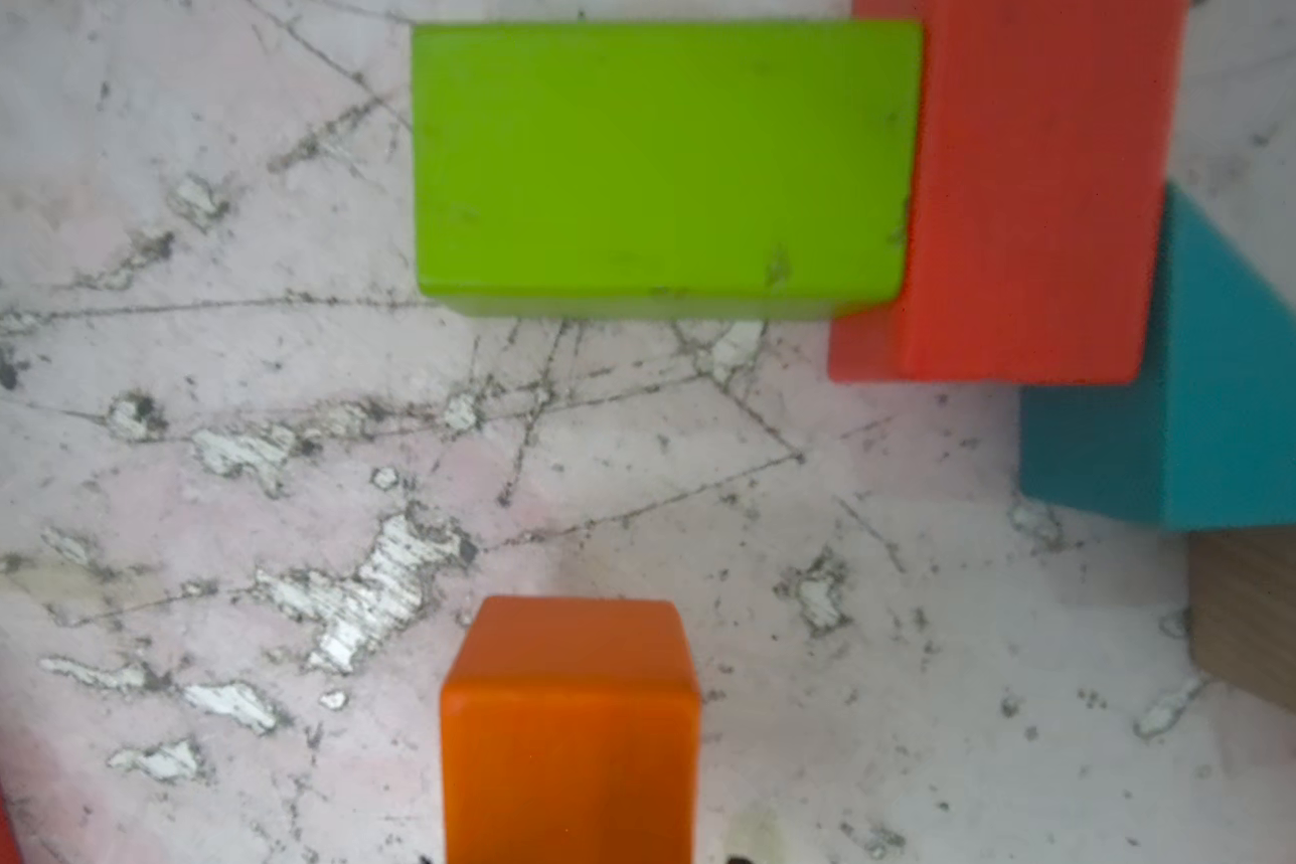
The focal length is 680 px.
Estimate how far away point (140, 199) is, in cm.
11.4
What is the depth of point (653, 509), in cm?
11.9
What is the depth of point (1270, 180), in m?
0.105
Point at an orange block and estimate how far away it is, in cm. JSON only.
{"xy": [574, 684], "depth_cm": 7.7}
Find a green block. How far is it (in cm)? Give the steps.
Pixel: (654, 168)
Edge pixels: (415, 169), (912, 169)
Size in pixels = 912 − 415 = 497 px
True size ≈ 6.0 cm
Depth = focal length × true size / size in pixels = 680 × 6.0 / 497 = 8.2 cm
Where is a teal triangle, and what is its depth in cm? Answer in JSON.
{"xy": [1245, 433], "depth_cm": 8.3}
